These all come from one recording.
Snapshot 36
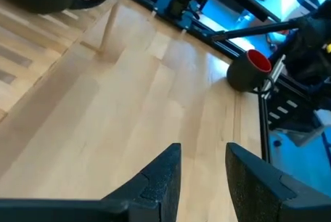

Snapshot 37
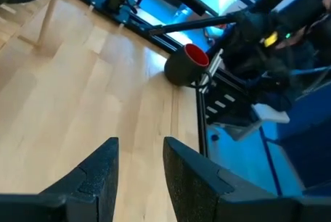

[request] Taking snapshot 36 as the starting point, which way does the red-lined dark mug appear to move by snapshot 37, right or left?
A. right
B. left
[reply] B
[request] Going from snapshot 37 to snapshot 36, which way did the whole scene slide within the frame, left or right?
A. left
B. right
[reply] B
